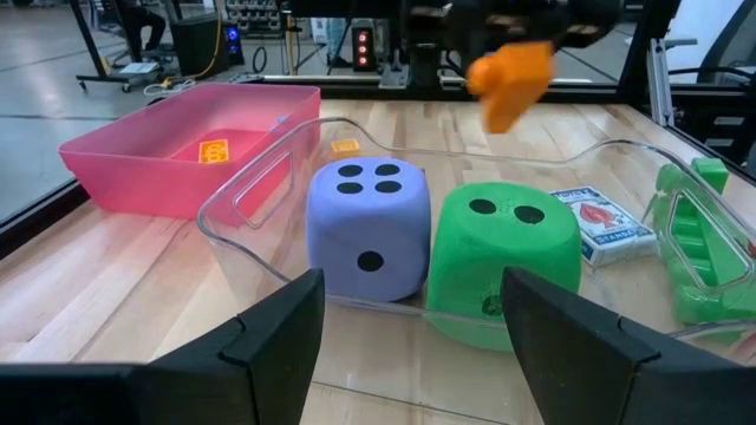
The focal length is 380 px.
Q1. Is it wrong to say the green die near <508, 226> isn't to the right of the purple die near <369, 198>?
A1. yes

Q2. As a shutter curtain closes across the frame starting from the right, which is hidden last, the green die near <508, 226> or the purple die near <369, 198>?
A2. the purple die

